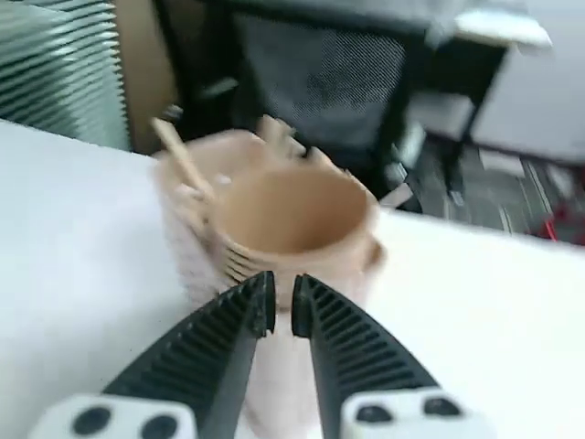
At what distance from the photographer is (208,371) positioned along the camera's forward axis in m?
0.089

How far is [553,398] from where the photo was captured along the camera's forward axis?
1.036 ft

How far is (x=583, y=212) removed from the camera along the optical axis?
4.986 feet

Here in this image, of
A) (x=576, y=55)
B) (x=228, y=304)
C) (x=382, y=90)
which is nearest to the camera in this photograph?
(x=228, y=304)

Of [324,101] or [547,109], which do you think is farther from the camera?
[547,109]

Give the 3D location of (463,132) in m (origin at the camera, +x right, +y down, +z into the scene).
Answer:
(0.716, -0.328, 1.688)

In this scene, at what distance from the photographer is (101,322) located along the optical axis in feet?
1.165

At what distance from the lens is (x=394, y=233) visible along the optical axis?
1.474 ft

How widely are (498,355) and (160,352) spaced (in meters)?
0.332

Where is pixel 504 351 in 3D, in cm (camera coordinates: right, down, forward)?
(17.9, 11.4, 34.4)

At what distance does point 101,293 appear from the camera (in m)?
0.380

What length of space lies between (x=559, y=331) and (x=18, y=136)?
2.199 ft

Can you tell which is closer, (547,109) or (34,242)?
(34,242)

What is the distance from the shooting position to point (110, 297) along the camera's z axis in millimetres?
377

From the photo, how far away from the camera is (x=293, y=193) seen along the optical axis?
22.6 centimetres

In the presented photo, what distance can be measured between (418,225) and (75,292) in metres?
0.353

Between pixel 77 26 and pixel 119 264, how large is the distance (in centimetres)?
71.0
